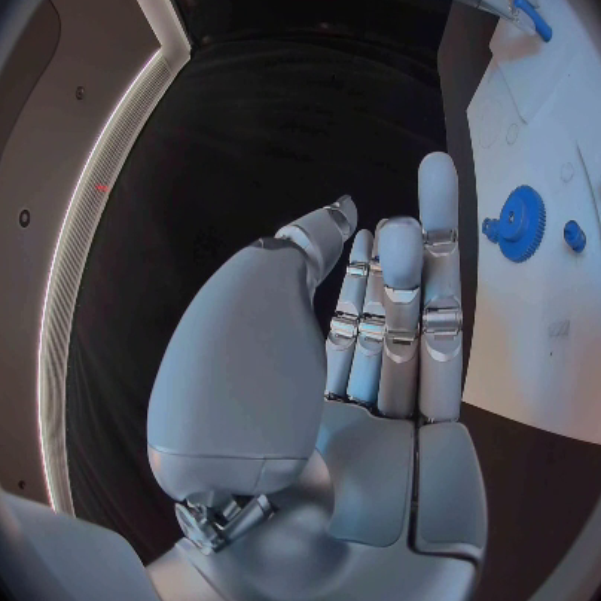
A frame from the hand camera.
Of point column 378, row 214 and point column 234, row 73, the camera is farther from point column 234, row 73.
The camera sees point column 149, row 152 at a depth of 30 inches.
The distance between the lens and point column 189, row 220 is 26 inches.
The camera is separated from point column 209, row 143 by 28 inches.
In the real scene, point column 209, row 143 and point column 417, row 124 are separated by 34 inches, point to point.
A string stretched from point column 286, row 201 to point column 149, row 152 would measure 33 inches.
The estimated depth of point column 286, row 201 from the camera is 25 inches.
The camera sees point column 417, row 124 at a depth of 24 inches.
